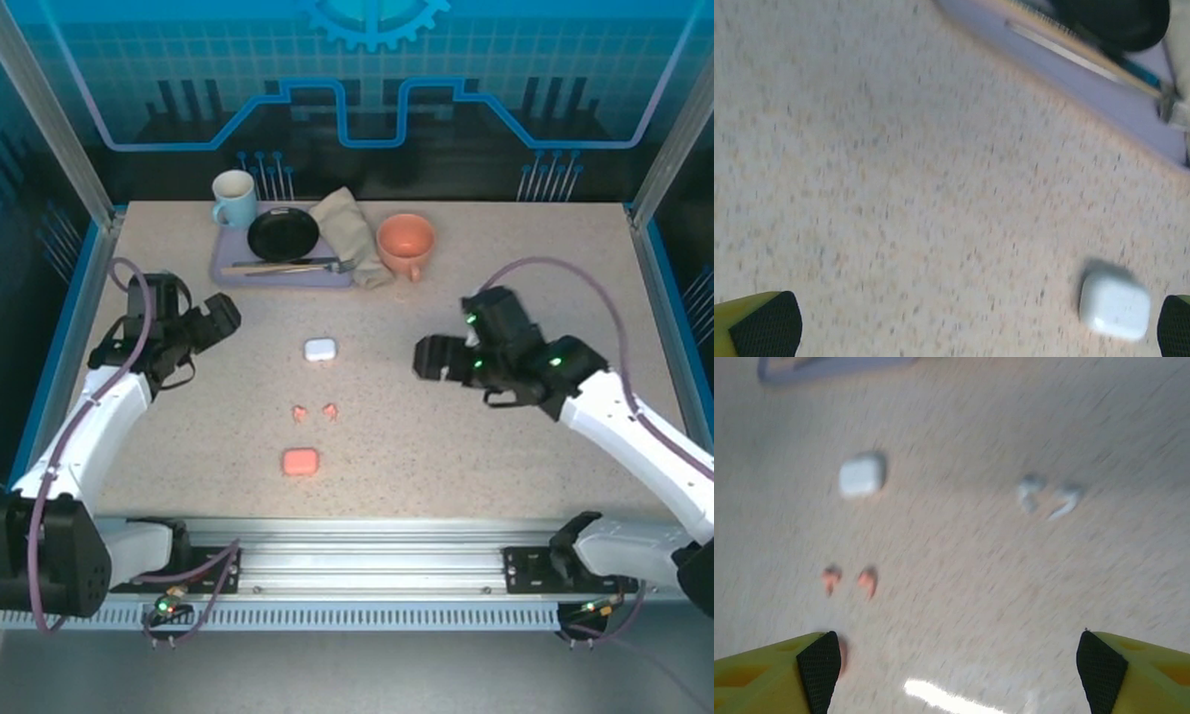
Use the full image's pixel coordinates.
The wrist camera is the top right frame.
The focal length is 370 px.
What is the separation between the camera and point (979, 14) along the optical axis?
298 millimetres

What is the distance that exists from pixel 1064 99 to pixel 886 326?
22.6cm

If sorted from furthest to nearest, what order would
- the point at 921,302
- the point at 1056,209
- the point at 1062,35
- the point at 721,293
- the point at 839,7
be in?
the point at 1062,35 > the point at 1056,209 > the point at 839,7 > the point at 921,302 > the point at 721,293

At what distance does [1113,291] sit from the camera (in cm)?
27.0

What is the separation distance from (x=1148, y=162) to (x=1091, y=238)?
100mm

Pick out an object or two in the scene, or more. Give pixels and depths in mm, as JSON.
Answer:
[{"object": "white case", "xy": [1114, 303], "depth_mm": 268}, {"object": "tray", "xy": [1051, 55], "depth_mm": 315}]

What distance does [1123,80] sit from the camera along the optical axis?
331mm

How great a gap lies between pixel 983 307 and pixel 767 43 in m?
0.224

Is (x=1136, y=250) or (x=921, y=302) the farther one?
(x=1136, y=250)

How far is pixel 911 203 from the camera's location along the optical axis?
254 millimetres

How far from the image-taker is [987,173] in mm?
278

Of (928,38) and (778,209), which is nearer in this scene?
(778,209)

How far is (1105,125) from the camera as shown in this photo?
0.326 metres

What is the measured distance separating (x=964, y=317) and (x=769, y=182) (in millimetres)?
149

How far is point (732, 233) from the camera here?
0.711ft

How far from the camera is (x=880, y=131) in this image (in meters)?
0.257

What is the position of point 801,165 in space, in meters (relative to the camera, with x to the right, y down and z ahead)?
(-0.093, -0.008, 0.236)

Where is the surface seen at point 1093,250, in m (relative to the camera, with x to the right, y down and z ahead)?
(0.114, 0.058, 0.296)
